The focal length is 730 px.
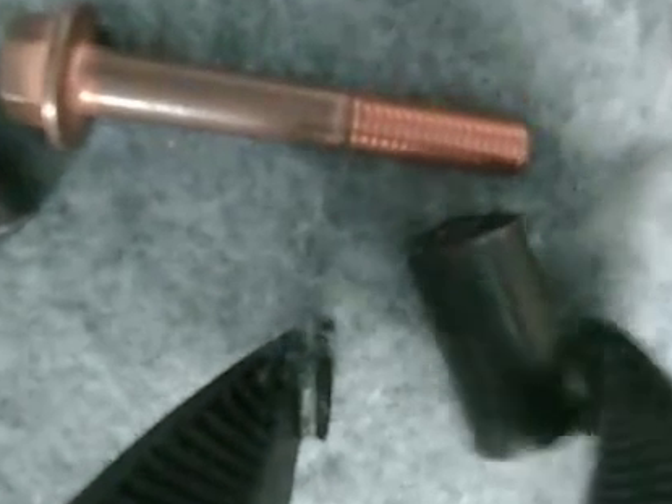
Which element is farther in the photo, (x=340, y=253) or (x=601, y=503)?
(x=340, y=253)

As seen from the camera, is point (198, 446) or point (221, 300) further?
point (221, 300)

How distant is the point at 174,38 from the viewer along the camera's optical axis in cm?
10.7

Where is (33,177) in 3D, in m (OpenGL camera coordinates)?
(-0.045, 0.011, -0.112)

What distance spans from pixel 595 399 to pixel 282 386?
4.5 cm

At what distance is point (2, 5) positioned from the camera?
0.107 metres

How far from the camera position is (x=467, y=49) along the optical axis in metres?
0.106

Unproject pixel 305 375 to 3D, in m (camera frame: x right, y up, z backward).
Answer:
(-0.004, -0.018, -0.108)

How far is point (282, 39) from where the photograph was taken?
0.350 ft

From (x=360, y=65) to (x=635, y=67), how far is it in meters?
0.042

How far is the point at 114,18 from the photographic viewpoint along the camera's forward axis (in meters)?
0.107

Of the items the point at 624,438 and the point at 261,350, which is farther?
the point at 261,350

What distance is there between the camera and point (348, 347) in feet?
0.385

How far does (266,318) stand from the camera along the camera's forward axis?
117 mm

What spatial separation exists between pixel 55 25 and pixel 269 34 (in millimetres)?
28

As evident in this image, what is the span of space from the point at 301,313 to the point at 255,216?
0.017m

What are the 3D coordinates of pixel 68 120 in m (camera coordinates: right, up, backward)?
(-0.036, 0.018, -0.101)

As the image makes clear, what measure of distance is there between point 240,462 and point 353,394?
29 millimetres

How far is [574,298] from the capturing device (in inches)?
4.52

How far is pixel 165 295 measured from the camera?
116mm

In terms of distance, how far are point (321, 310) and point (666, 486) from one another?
2.14 inches
